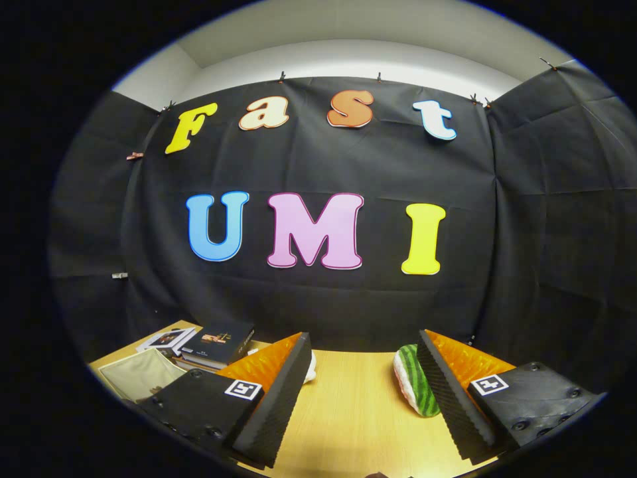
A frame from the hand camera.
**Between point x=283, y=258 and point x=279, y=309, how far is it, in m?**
~0.24 m

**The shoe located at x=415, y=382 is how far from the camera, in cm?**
~33 cm

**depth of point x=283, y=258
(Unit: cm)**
~84 cm

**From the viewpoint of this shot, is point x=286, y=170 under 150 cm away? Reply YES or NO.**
YES

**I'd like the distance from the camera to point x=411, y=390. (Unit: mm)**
~312 mm

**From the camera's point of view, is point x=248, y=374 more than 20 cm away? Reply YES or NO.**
NO

